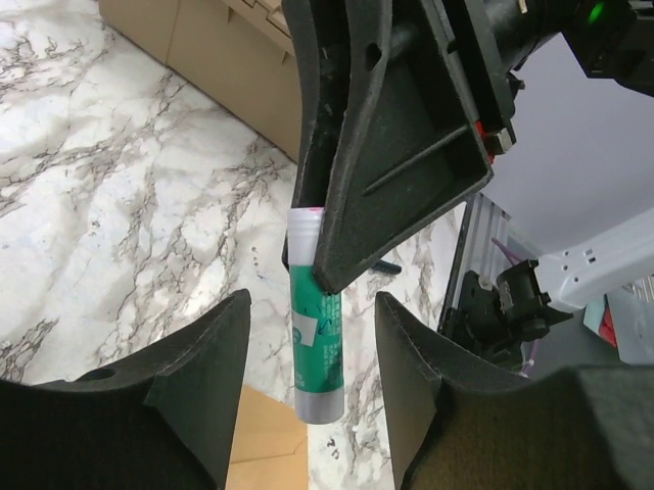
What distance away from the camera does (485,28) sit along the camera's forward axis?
0.474ft

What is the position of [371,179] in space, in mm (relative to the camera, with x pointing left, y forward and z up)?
(-15, 144, 25)

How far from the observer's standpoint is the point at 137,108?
0.494m

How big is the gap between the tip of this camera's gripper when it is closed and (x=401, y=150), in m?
0.065

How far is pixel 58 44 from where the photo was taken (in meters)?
0.483

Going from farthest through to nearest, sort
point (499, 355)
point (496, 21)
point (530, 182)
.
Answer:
point (530, 182), point (499, 355), point (496, 21)

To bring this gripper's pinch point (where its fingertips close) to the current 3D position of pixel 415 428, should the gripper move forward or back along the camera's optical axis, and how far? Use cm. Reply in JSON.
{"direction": "back", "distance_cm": 7.0}

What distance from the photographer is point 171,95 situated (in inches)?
20.93

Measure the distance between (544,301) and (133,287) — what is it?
451 mm

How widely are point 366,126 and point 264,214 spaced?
0.389 meters

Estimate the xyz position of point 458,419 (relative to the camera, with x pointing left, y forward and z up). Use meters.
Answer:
(-0.017, 0.054, -0.023)

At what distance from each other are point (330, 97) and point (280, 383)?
0.329 m

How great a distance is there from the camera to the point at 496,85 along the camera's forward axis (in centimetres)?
15.0

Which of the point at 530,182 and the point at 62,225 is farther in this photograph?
the point at 530,182

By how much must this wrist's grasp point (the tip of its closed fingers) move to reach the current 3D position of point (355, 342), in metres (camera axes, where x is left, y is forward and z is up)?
(-0.037, 0.341, -0.094)

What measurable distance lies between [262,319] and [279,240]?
4.29 inches

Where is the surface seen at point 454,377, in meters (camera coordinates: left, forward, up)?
(-0.022, 0.072, -0.023)

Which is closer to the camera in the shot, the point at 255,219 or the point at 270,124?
the point at 255,219

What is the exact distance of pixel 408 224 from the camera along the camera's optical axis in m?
0.155

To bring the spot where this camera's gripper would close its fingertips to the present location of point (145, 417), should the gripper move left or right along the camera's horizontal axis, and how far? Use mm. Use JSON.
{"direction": "left", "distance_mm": 23}

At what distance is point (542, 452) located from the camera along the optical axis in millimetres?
39

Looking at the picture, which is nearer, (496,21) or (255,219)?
(496,21)

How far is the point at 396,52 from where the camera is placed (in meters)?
0.137

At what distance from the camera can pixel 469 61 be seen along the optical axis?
0.493ft

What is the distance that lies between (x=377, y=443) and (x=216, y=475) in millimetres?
380

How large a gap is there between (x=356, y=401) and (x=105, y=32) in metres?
0.572

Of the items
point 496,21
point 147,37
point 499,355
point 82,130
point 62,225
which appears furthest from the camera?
point 499,355
